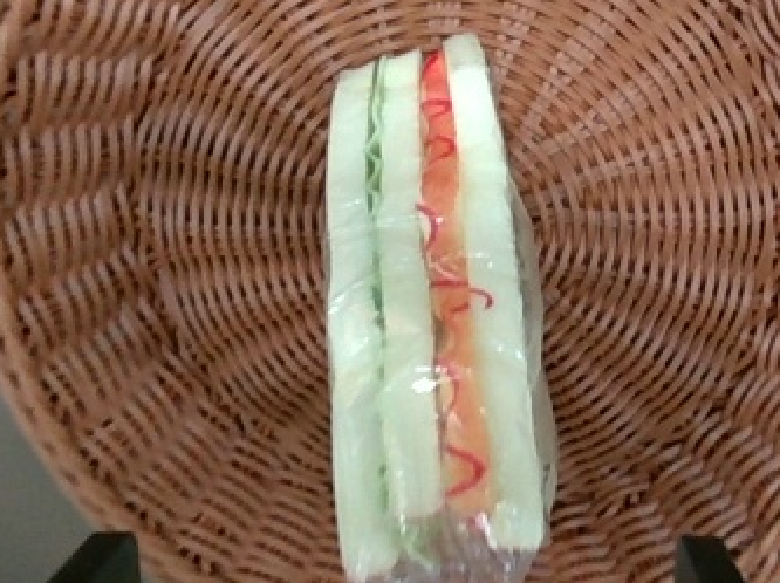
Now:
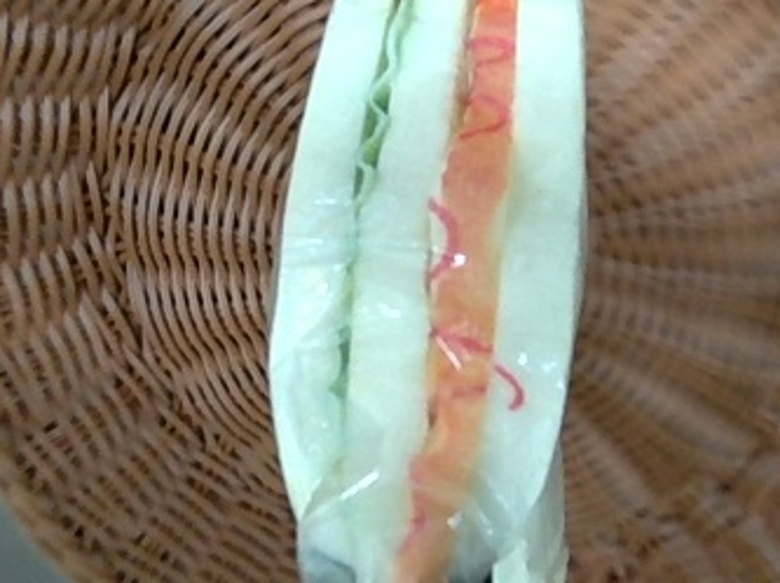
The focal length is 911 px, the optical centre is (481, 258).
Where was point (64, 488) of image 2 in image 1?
[125, 476]
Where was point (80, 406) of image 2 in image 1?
[131, 402]
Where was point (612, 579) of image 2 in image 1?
[627, 505]
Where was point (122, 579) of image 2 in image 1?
[186, 554]
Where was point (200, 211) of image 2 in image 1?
[223, 214]
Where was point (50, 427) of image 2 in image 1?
[107, 423]
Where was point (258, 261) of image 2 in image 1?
[280, 252]
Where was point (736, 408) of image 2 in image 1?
[717, 334]
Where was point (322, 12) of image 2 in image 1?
[316, 25]
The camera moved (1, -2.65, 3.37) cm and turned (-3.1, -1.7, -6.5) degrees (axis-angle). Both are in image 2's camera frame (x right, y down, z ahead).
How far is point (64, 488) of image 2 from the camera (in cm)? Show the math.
In image 1: (125, 476)
Lens distortion: small
Corrected for the turn = (125, 476) rotated by (3.1, 1.7, 6.5) degrees = (140, 383)
Parallax in y = 383 - 488 = -105 px
Pixels from centre = 383 - 258 = 125 px
Depth = (focal length * move down - pixels from centre * move ahead) / parallax = (911 * (-2.65) - 125 * 3.37) / (-105) = (-2414.15 - 421.25) / (-105) = -2835.4 / (-105) = 27.0 cm
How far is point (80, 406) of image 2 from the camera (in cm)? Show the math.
In image 1: (131, 402)
Lens distortion: small
Corrected for the turn = (131, 402) rotated by (3.1, 1.7, 6.5) degrees = (153, 312)
Parallax in y = 312 - 406 = -94 px
Pixels from centre = 312 - 258 = 54 px
Depth = (focal length * move down - pixels from centre * move ahead) / parallax = (911 * (-2.65) - 54 * 3.37) / (-94) = (-2414.15 - 181.98) / (-94) = -2596.13 / (-94) = 27.6 cm
